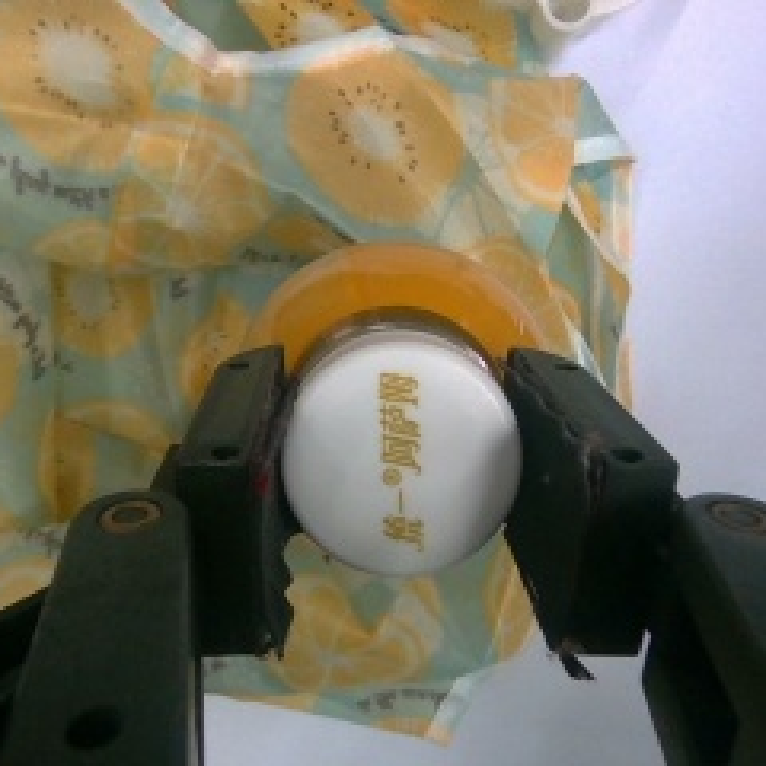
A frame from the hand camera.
What should the robot do to move the fruit-print cloth @ (x=1, y=196) to where the white cap @ (x=400, y=458) is? Give the distances along the camera's left/right, up/down and forward/back. A rough figure will do.
Right: 4 in; down: 2 in; back: 3 in.
Would the white cap @ (x=400, y=458) turn out too wide for fingers spreading to 0.5 in?
Yes.
Toward the fruit-print cloth @ (x=1, y=196): does the small bottle @ (x=394, y=320) go closer to the camera or farther from the camera?
Farther.
Which way, up or down in the image, would the small bottle @ (x=394, y=320) have to slide to end up at the fruit-print cloth @ (x=1, y=196)?
Up.
To get to the small bottle @ (x=394, y=320) in this view, which way must the fruit-print cloth @ (x=1, y=196) slide, left or right?
Right.
